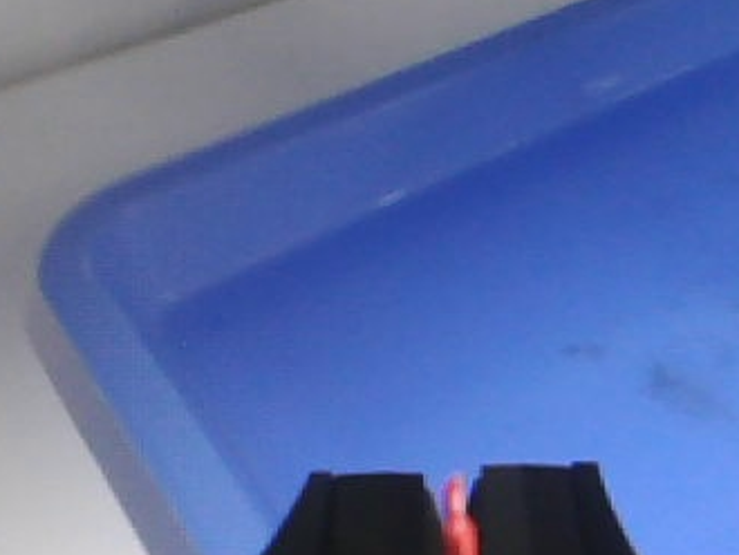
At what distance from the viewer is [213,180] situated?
1.047ft

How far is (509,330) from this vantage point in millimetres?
293

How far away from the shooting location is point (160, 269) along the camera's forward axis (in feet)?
1.028

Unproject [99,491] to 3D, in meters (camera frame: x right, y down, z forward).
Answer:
(-0.064, 0.051, 0.272)

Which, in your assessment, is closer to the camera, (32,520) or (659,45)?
(32,520)

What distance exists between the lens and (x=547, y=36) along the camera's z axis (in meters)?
0.359

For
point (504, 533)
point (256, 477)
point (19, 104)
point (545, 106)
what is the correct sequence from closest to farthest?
point (504, 533), point (256, 477), point (545, 106), point (19, 104)

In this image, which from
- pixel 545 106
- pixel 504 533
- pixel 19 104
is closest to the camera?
pixel 504 533

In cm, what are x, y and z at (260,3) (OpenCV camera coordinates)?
(-4.6, -11.8, 47.7)

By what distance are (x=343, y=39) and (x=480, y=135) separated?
0.354 ft

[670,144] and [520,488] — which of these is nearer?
[520,488]

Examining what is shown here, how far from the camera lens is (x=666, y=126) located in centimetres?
35.9

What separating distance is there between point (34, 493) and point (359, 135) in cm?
13.8

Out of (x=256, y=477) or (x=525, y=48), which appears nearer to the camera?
(x=256, y=477)

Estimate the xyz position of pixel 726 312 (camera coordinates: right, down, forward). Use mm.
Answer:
(95, 9, 288)

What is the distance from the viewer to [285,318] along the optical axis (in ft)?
1.007

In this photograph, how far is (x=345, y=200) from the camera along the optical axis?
33.8cm

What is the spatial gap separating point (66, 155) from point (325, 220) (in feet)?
0.368

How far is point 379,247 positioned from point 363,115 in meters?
0.042

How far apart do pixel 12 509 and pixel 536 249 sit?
0.154 metres

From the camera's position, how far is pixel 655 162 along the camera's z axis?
34.5cm

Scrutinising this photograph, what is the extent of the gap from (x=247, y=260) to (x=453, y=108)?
0.082 meters

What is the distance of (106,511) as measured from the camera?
267mm
